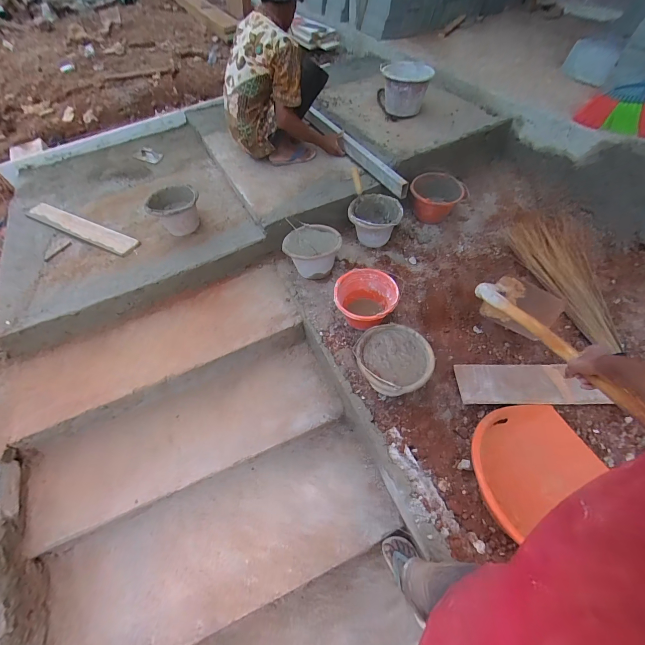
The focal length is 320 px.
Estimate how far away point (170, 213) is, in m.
1.60
